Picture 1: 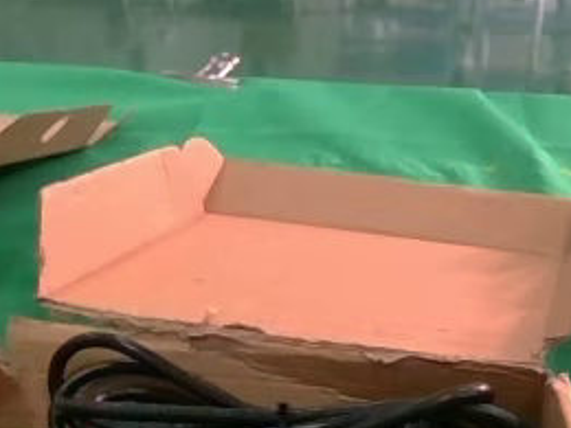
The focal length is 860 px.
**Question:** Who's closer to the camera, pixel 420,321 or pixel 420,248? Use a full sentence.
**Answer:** Of the two, pixel 420,321 and pixel 420,248, the one nearest the camera is pixel 420,321.

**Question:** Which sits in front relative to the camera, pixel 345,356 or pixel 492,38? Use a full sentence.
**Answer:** In the depth comparison of pixel 345,356 and pixel 492,38, the closer one is pixel 345,356.

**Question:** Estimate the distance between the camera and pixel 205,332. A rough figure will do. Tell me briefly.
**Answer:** The camera depth at pixel 205,332 is 36 centimeters.

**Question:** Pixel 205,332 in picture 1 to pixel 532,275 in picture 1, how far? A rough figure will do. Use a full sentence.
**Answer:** The real-world distance between pixel 205,332 in picture 1 and pixel 532,275 in picture 1 is approximately 18 centimeters.

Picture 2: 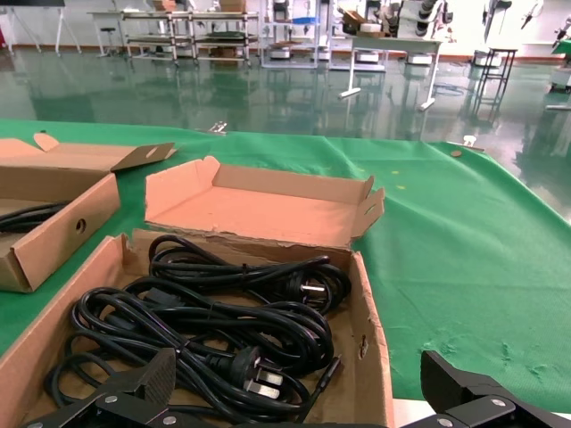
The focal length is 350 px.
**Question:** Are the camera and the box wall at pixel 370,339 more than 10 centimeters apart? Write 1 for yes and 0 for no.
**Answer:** 1

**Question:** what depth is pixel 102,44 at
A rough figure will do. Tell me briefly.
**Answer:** Pixel 102,44 appears at a camera distance of 518 centimeters.

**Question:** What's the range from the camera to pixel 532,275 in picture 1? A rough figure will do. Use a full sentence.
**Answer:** The distance between the lens and pixel 532,275 in picture 1 is 45 centimeters.

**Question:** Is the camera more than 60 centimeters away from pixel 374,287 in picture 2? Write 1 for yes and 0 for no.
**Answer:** 0

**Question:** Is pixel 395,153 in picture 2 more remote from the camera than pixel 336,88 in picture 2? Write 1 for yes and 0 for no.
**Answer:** 0

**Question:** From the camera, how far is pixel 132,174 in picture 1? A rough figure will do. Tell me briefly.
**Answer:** The camera depth at pixel 132,174 in picture 1 is 48 centimeters.

